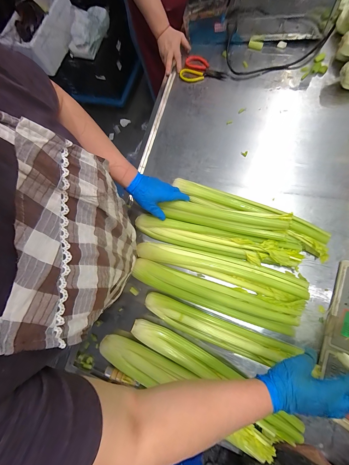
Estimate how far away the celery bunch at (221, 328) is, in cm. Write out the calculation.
Opposite edges: (146, 296), (296, 355)
Real size ≈ 38.9 cm
Apparent size = sqrt((296 - 146)^2 + (355 - 296)^2) = 161 px
Focal length ≈ 210 px
Distance from the camera = focal length * real size / apparent size = 210 * 38.9 / 161 = 50.7 cm
